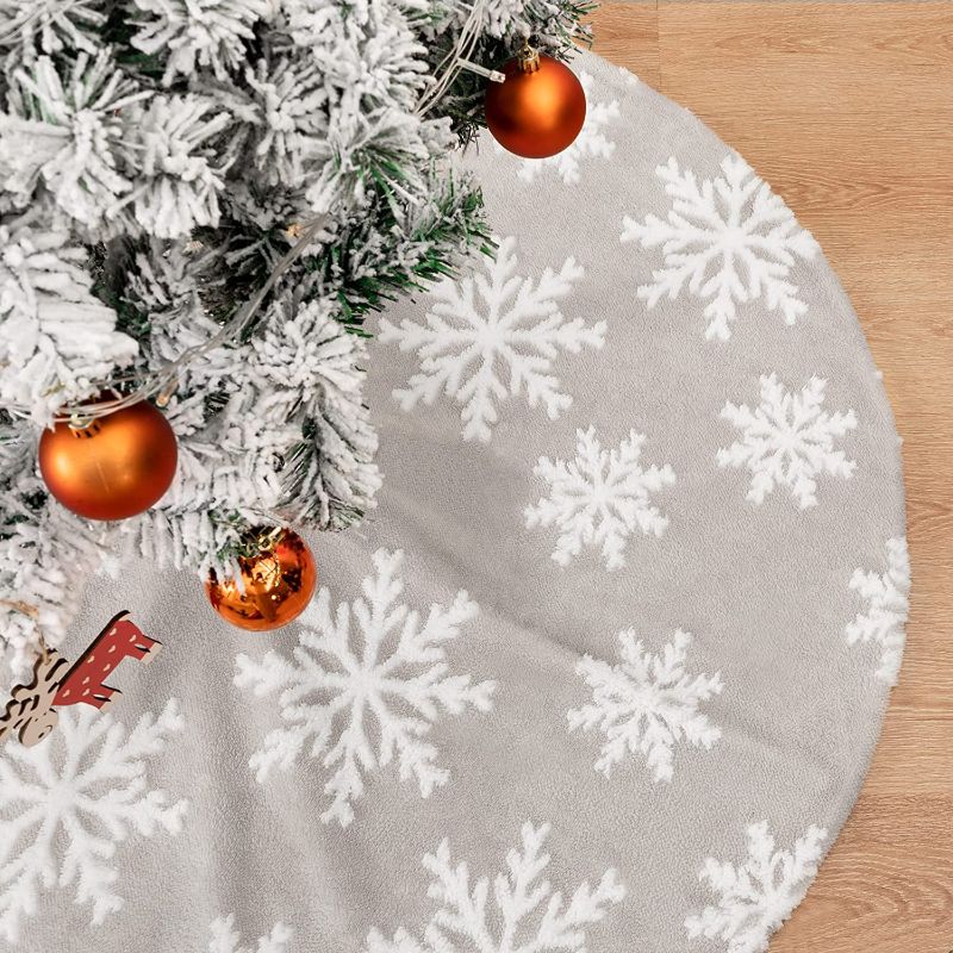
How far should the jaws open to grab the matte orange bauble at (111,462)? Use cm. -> 7.0 cm
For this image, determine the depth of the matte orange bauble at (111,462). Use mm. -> 743 mm
